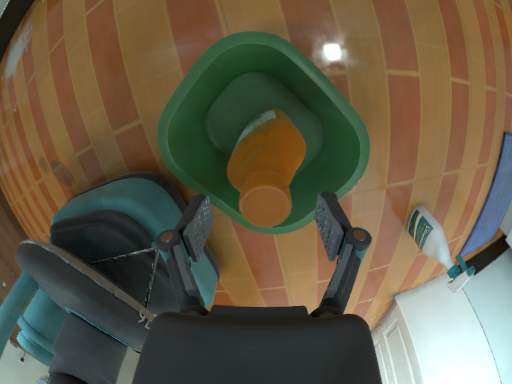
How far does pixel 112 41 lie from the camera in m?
0.25

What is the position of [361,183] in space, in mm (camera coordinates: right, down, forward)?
(244, -20, 408)

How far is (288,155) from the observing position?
17.6cm

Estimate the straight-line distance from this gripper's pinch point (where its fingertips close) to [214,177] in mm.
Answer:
214

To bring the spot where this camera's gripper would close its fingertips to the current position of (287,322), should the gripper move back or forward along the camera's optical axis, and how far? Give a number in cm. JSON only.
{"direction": "back", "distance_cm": 8.8}

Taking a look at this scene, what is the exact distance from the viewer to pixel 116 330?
199mm

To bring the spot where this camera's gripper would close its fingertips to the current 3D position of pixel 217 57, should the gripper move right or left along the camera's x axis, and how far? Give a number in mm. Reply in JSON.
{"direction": "left", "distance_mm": 55}

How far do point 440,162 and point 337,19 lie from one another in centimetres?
44.1

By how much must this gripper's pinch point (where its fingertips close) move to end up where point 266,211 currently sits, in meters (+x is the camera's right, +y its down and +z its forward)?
(0.002, 0.000, 0.007)

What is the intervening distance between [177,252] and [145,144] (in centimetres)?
38.3

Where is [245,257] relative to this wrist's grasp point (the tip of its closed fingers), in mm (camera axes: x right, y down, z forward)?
(-36, 176, 410)

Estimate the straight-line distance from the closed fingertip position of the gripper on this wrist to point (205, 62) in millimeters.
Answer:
207

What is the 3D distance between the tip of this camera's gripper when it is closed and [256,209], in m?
0.008

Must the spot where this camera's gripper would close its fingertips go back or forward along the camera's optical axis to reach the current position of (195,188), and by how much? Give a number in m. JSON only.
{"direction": "forward", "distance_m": 0.169}

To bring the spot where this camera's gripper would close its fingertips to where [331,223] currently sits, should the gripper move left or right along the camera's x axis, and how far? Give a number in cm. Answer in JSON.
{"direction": "right", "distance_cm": 3.8}

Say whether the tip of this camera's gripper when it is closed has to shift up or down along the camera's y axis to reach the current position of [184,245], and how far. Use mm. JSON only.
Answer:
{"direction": "down", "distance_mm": 18}

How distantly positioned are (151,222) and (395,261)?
0.76 m

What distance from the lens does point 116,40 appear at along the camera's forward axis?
0.25 meters

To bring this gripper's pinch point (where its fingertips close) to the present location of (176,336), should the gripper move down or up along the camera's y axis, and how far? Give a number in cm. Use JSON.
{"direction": "down", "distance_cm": 2.7}

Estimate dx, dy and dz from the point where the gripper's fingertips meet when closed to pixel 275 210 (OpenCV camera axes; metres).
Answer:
(0.009, -0.001, 0.006)
